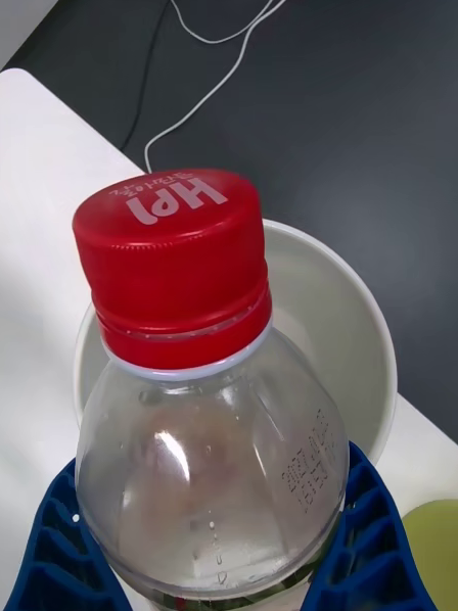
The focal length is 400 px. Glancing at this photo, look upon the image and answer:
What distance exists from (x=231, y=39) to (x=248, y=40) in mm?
62

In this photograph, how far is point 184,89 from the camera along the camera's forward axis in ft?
4.56

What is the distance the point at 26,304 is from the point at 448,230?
3.758ft

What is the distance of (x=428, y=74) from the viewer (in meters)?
1.26

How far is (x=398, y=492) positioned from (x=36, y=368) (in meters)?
0.46

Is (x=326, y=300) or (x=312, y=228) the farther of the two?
(x=312, y=228)

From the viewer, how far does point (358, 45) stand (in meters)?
1.31

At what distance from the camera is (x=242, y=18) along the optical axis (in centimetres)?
139.6

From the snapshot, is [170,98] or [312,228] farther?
[170,98]

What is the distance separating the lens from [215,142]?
4.397 feet

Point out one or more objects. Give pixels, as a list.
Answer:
- red cap [173, 261]

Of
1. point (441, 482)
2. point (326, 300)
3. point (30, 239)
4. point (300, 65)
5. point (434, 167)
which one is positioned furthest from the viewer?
point (300, 65)

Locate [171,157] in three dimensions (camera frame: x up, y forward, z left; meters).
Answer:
(0.498, 1.359, 0.195)

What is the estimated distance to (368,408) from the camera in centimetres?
25.9

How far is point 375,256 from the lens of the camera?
3.973ft

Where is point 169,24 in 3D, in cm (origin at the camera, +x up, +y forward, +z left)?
(101.0, 144.0, 21.5)

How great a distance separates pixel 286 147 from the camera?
4.259 ft

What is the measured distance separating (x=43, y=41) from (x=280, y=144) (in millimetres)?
1022
